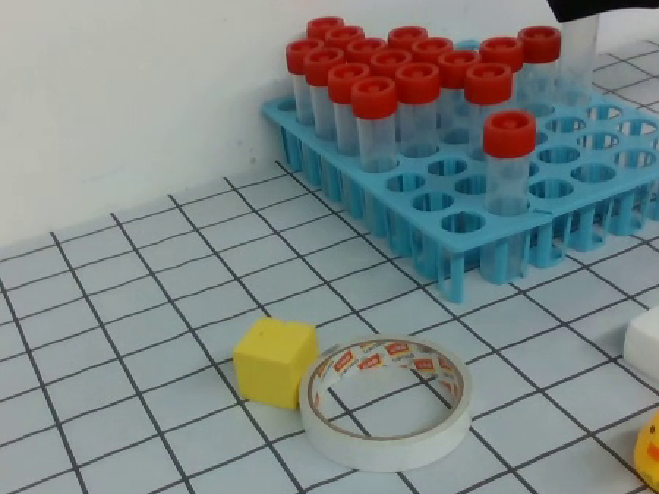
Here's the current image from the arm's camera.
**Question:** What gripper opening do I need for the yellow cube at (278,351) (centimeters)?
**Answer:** About 4.0 centimeters.

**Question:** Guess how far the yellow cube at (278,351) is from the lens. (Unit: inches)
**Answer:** It's roughly 18.9 inches from the lens.

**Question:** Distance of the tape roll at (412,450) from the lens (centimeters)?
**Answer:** I'd estimate 44.4 centimeters.

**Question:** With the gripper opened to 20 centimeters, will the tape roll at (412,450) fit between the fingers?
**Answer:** Yes.

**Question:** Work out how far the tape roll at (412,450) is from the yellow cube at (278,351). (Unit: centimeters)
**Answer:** The distance is about 9.1 centimeters.

